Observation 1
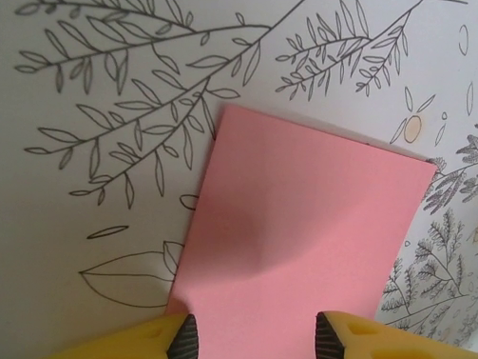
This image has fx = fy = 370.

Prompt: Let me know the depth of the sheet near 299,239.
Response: approximately 106 mm

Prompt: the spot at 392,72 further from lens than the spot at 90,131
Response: yes

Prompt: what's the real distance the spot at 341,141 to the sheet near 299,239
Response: approximately 30 mm

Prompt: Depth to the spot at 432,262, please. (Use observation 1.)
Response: approximately 163 mm

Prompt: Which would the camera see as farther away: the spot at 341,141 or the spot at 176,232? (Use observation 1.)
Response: the spot at 341,141

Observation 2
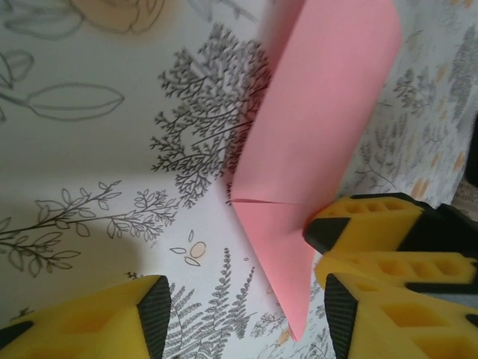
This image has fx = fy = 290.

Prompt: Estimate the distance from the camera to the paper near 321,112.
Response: approximately 136 mm

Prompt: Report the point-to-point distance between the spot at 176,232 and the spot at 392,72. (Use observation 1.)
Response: approximately 76 mm

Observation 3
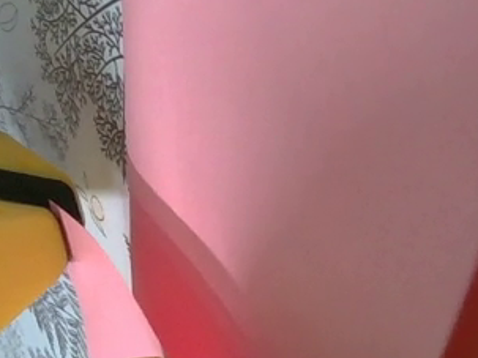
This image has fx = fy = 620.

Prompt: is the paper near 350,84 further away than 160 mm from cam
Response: no

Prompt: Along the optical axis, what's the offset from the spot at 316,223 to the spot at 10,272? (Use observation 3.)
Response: approximately 39 mm

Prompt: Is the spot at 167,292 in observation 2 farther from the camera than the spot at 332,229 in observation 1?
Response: no

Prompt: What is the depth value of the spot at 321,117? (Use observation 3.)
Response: approximately 82 mm

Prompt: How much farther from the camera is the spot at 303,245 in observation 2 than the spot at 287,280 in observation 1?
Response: 64 mm

